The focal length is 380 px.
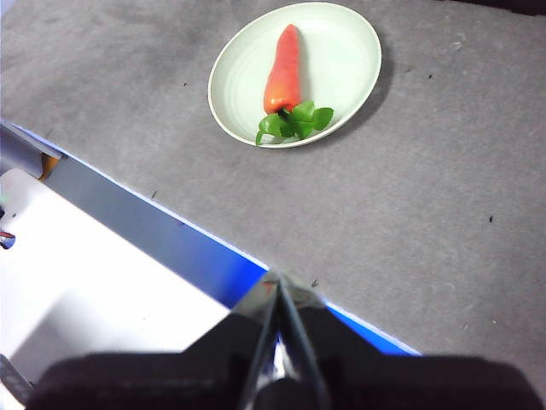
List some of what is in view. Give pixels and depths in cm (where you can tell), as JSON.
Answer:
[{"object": "green plate", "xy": [338, 68], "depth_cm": 43.8}, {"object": "blue strip", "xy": [171, 248]}]

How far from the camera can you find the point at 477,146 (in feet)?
1.178

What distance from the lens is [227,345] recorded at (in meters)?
0.081

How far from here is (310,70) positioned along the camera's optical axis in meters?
0.452

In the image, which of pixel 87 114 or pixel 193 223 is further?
pixel 87 114

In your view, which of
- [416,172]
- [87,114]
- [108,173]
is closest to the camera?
[416,172]

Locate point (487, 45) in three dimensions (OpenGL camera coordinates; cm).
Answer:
(21.3, 16.3, -39.7)

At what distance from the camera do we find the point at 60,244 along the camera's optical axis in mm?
453

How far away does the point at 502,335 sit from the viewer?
296mm

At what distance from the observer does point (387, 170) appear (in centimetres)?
37.6

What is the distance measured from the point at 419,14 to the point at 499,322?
1.104ft

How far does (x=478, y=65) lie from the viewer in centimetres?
39.1

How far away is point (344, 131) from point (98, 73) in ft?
1.253

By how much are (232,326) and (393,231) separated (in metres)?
0.286

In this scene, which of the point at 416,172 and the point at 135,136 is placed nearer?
the point at 416,172

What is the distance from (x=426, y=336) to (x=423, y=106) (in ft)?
0.732

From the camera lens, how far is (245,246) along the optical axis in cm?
38.8

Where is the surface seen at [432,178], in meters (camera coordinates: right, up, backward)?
(0.143, 0.023, -0.360)
